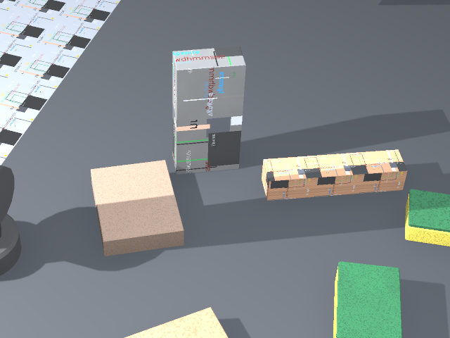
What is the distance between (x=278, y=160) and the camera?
1193 mm

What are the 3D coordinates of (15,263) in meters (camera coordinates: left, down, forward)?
(0.251, 0.113, 1.091)

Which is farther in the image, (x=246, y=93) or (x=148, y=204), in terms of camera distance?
(x=246, y=93)

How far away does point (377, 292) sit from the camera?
3.407 feet

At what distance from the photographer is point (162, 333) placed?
3.284 ft

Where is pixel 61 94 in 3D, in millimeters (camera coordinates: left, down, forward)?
(240, -110, 1333)

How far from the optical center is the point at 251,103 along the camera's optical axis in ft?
4.380

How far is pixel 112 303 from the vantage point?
105.9cm

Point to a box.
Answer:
(333,174)

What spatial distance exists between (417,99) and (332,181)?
25.7cm

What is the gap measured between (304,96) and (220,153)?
0.210 metres

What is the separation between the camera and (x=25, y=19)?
2972 mm

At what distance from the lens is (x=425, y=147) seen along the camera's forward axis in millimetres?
1279

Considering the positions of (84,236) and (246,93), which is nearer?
(84,236)

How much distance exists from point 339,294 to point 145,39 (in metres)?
0.592

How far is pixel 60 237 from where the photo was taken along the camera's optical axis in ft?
3.704

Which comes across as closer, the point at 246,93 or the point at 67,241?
the point at 67,241

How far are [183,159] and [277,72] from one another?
269 mm
